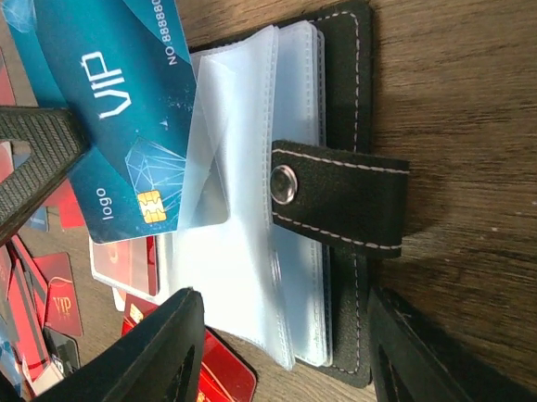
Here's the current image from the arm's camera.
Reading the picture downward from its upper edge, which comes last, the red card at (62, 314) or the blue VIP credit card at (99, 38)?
the red card
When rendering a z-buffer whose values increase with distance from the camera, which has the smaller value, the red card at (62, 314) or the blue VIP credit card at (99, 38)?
the blue VIP credit card
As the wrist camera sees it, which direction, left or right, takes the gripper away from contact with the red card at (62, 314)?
right
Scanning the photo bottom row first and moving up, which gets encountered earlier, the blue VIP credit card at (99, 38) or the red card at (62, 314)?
the red card
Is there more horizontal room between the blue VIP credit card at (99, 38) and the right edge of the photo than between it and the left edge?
yes
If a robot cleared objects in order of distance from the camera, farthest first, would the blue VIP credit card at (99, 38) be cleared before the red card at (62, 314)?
no
